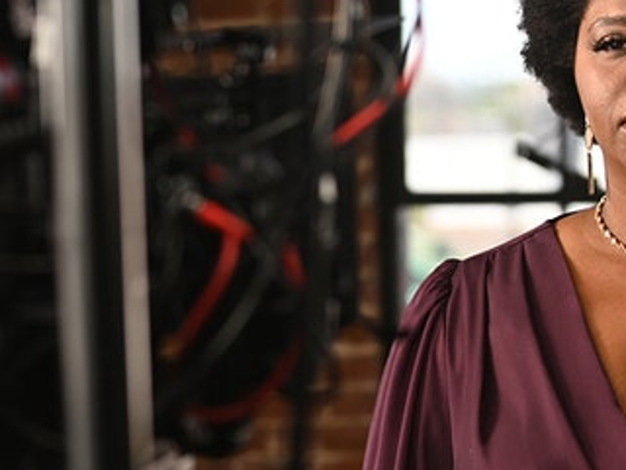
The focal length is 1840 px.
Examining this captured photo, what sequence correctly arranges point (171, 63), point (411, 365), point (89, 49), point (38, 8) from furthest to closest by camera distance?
1. point (171, 63)
2. point (411, 365)
3. point (38, 8)
4. point (89, 49)

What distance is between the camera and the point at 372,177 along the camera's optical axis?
335 centimetres

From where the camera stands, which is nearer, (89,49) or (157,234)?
(89,49)

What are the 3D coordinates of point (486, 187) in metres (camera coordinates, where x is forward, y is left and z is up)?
(3.39, -0.32, 0.09)

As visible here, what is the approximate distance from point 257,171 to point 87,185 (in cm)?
24

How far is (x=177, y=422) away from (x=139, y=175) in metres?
0.24

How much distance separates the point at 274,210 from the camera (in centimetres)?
100

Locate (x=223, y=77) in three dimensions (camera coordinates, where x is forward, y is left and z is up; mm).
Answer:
(1152, 56, 99)

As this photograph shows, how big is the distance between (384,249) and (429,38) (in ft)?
1.30

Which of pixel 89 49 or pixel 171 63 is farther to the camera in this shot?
pixel 171 63

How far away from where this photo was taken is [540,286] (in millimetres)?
1944

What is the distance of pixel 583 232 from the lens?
1996 millimetres

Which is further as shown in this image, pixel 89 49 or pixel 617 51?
pixel 617 51

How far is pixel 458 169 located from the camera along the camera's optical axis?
340cm

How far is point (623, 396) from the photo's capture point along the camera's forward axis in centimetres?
185

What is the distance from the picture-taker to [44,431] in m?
0.96

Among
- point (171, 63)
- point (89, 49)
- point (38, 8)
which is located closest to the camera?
point (89, 49)

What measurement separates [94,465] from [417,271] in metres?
2.61

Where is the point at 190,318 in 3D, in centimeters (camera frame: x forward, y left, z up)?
(103, 7, -5)

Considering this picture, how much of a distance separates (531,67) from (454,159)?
1198 millimetres

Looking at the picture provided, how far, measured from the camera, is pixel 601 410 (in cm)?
182

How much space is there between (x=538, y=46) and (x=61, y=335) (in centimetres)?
131

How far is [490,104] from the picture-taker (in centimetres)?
339
